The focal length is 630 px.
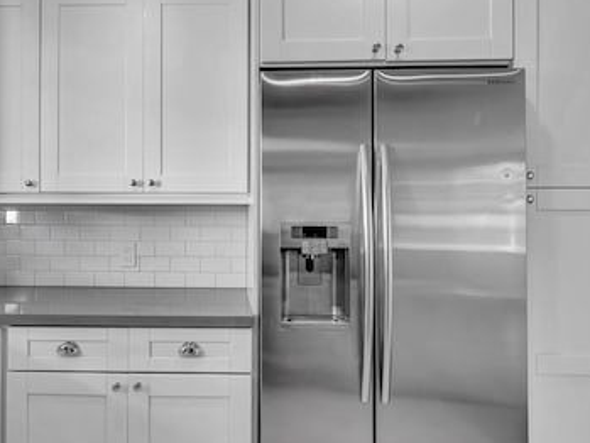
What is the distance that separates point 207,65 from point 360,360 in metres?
1.39

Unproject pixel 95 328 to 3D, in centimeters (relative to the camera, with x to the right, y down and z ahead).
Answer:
(-75, 40, 229)

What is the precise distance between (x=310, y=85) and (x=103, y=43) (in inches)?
40.3

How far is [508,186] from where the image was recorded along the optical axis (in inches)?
88.7

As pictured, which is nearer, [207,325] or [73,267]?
[207,325]

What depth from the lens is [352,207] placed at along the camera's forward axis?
2227mm

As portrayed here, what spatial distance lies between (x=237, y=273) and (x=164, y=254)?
0.37m

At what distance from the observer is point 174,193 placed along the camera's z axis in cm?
271

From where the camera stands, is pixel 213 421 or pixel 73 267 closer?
pixel 213 421

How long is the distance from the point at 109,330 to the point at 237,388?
0.52m

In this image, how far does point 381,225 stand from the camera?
7.24ft

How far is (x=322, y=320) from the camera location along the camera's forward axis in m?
2.25

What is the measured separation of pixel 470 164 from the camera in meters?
2.25

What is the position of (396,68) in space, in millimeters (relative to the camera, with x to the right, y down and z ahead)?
(349, -537, 2283)

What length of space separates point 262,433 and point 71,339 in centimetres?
79

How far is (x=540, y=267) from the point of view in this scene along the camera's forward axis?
96.7 inches

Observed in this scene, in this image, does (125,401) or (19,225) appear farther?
(19,225)

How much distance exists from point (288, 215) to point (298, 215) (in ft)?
0.12

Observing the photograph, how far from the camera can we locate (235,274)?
306 centimetres

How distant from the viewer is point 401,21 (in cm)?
238

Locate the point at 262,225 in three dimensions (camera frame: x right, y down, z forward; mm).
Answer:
(-117, 15, 2224)
